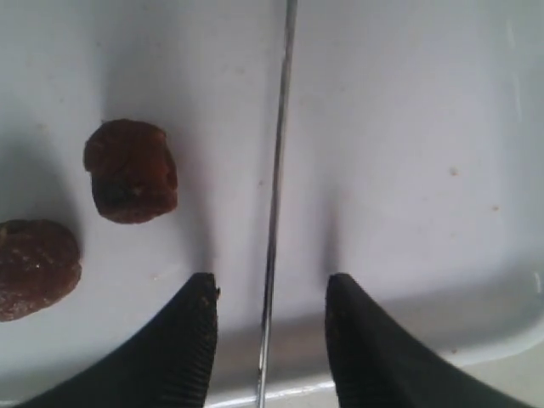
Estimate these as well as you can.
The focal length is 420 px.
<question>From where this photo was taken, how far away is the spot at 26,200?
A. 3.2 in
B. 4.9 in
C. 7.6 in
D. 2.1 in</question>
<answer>B</answer>
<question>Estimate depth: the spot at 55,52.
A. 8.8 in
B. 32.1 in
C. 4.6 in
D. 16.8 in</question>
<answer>C</answer>
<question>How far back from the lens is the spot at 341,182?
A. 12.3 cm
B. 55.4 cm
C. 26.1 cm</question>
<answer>A</answer>
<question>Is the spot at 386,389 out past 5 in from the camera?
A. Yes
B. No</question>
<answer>B</answer>
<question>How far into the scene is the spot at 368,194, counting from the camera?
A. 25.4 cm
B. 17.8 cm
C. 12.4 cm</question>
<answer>C</answer>
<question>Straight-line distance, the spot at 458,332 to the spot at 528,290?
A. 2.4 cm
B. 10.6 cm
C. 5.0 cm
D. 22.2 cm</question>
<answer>A</answer>
